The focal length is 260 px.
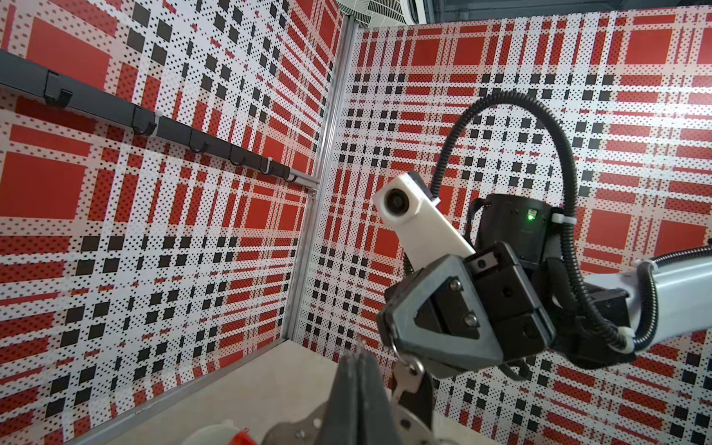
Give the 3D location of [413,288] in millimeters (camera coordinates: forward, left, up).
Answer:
(152, -33, -35)

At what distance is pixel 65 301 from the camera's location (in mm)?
378

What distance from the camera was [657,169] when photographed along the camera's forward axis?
54.3cm

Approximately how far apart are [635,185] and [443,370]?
0.689 meters

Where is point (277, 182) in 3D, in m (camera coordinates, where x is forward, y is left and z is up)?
(0.693, 0.204, 0.097)

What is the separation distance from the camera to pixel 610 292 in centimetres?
24.8

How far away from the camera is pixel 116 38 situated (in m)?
0.351

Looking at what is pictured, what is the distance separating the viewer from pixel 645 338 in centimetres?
22.1

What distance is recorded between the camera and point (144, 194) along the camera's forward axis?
429mm

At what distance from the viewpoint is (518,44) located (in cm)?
65.2

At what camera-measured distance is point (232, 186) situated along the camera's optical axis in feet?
1.884

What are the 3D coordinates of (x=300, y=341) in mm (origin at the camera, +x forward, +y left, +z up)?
(854, 177, -357)

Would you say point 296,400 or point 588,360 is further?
point 296,400

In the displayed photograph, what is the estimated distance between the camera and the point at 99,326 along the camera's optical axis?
423mm

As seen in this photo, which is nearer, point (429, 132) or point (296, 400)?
point (296, 400)

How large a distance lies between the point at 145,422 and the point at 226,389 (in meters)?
0.135

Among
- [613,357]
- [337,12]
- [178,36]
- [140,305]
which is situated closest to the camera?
[613,357]

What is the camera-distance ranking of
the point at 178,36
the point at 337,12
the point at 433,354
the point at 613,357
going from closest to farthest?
1. the point at 433,354
2. the point at 613,357
3. the point at 178,36
4. the point at 337,12

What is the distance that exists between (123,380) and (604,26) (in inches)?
46.99

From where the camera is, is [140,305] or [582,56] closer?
[140,305]

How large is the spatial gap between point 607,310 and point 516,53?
0.653 meters

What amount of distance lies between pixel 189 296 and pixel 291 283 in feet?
1.070

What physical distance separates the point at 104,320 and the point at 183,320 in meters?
0.139
